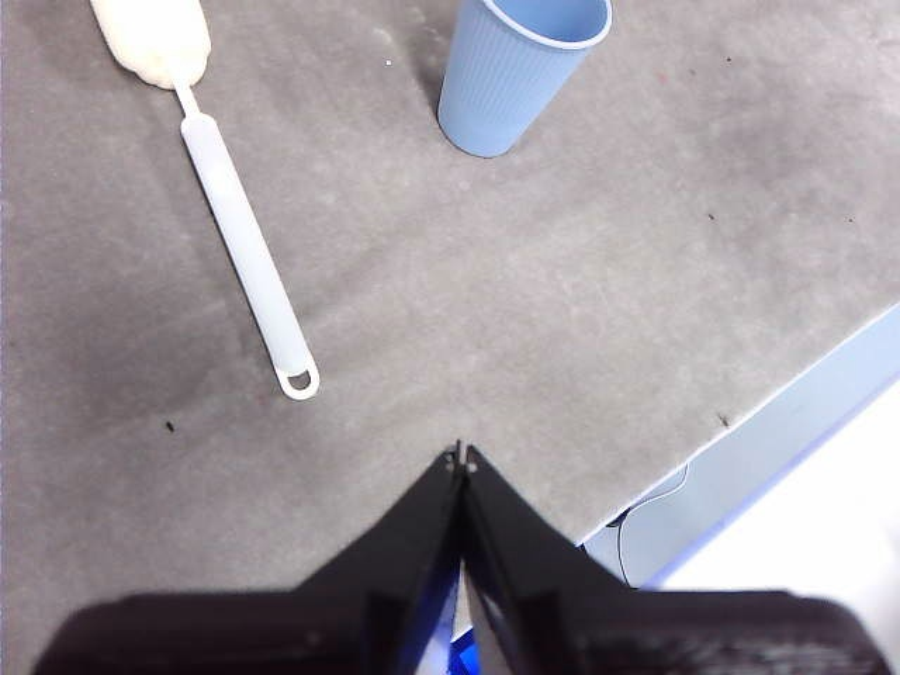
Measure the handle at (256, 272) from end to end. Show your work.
Actual span ≈ 16.7 cm
Edge pixels: (193, 113), (307, 398)
Apparent span = √((307 − 193)² + (398 − 113)²) = 307 px
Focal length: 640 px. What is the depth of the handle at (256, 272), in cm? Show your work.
Depth = focal length × actual span / apparent span = 640 × 16.7 / 307 = 34.8 cm
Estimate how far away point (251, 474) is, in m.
0.303
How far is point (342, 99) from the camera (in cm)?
41.3
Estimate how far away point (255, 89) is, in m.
0.395
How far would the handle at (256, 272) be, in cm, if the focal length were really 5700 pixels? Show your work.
Depth = focal length × actual span / apparent span = 5700 × 16.7 / 307 = 310.1 cm
